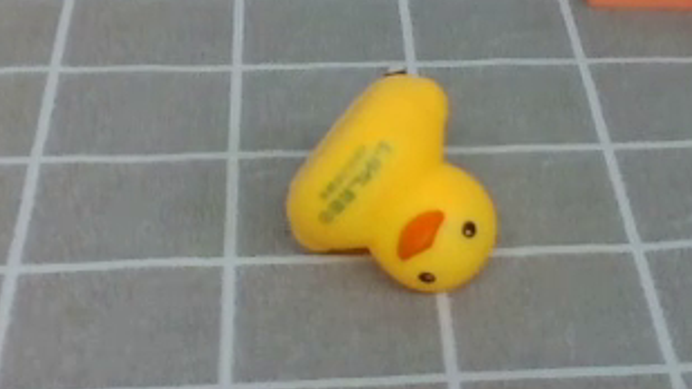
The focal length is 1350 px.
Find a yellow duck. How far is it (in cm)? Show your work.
Position in the image: (390, 200)
Opposite edges: (326, 133), (489, 255)
Span in the image = √((489 - 326)² + (255 - 133)²) = 204 px
True span ≈ 4.6 cm
Distance from the camera = focal length · true span / span in the image = 1350 · 4.6 / 204 = 30.4 cm
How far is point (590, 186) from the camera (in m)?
0.349
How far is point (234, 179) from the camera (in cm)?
34.4
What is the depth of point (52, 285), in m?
0.313
